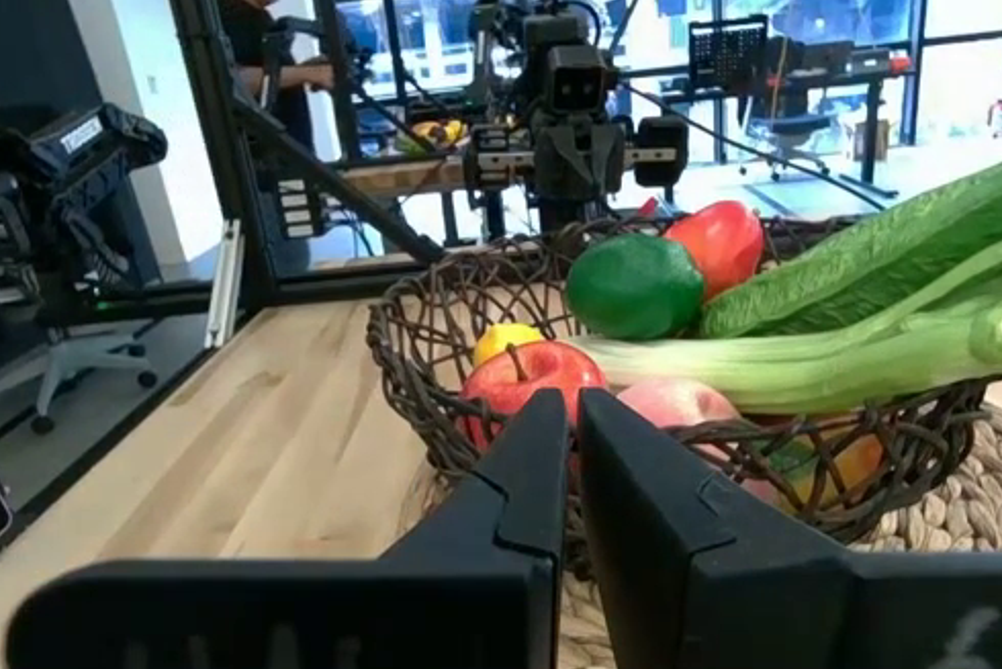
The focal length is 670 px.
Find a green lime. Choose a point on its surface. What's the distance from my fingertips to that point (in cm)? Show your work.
Where the fingertips would meet: at (587, 430), depth ≈ 10.9 cm
Green lime: at (634, 291), depth ≈ 39.6 cm
Ahead = object depth - fingertip depth = 39.6 - 10.9 = 28.7 cm
Right of the fingertips ≈ 5.6 cm
Down from the fingertips ≈ -3.3 cm
Total distance = sqrt(ahead^2 + right^2 + down^2) = sqrt(28.7^2 + 5.6^2 + (-3.3)^2) = 29.4 cm
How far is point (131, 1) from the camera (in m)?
3.519
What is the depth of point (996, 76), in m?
4.145
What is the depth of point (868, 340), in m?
0.259
